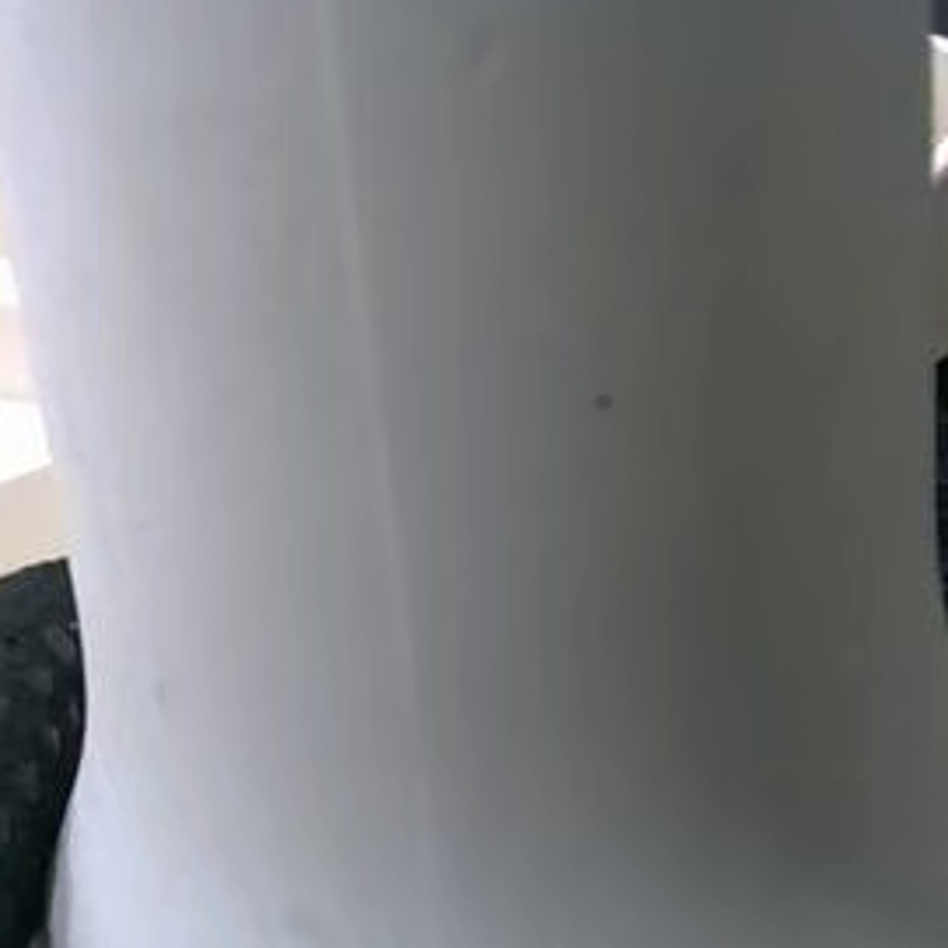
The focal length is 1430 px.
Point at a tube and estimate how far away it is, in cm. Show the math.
Location: (460, 337)
Opposite edges: (73, 515), (933, 436)
Span in the image = √((933 - 73)² + (515 - 436)²) = 864 px
Actual span ≈ 3.7 cm
Distance from the camera = focal length × actual span / span in the image = 1430 × 3.7 / 864 = 6.1 cm
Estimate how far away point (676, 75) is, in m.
0.055
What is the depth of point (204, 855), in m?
0.058
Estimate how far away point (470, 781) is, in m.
0.055
